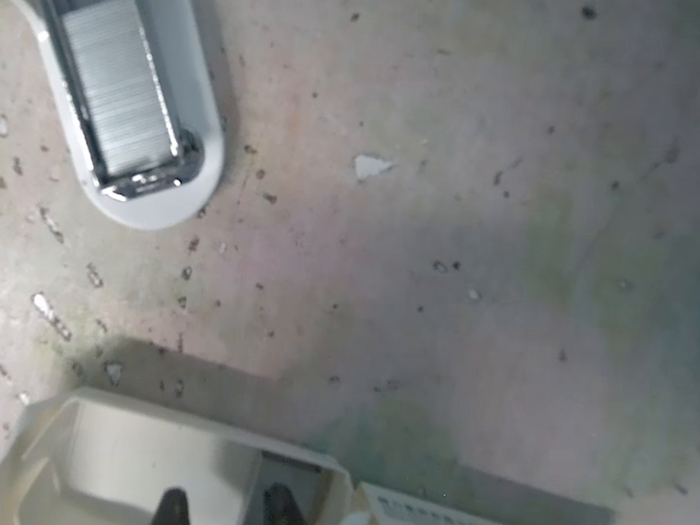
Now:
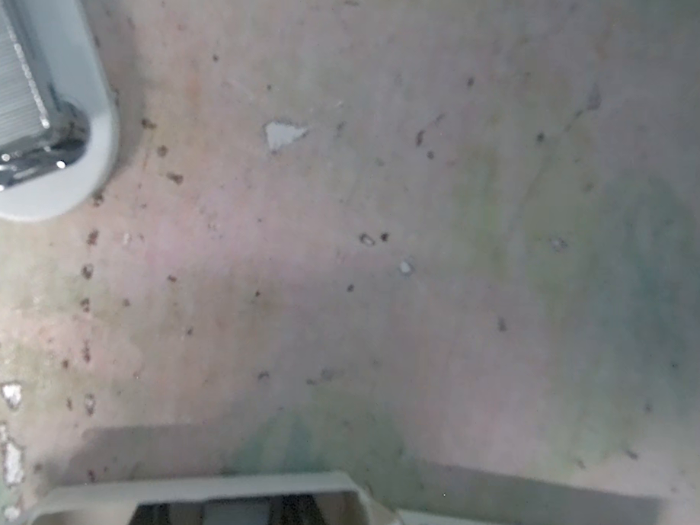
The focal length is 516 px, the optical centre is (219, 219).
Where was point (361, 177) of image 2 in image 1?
[440, 210]
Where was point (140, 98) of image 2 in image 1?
[245, 127]
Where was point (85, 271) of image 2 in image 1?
[185, 273]
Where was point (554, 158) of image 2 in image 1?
[627, 205]
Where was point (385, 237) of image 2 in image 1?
[456, 265]
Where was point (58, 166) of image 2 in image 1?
[174, 184]
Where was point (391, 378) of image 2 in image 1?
[452, 393]
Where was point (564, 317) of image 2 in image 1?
[624, 354]
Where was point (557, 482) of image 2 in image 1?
[605, 506]
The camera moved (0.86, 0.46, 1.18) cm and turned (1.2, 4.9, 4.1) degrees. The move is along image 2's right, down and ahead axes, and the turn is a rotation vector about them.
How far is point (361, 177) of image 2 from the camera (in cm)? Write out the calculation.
Same point in image 1: (440, 210)
Lens distortion: small
Corrected for the turn = (440, 210) rotated by (-1.2, -4.9, -4.1) degrees = (389, 207)
Disparity in y = 207 - 177 = 30 px
Pixels from centre = 207 - 219 = -12 px
Depth = (focal length · move down - pixels from centre · move ahead) / disparity = (516 · 0.46 - (-12) · 1.18) / 30 = (237.36 - (-14.16)) / 30 = 251.52 / 30 = 8.4 cm
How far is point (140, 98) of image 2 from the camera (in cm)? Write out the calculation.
Same point in image 1: (245, 127)
Lens distortion: small, but non-square pixels can throw off triangulation
Depth ≈ 8.6 cm
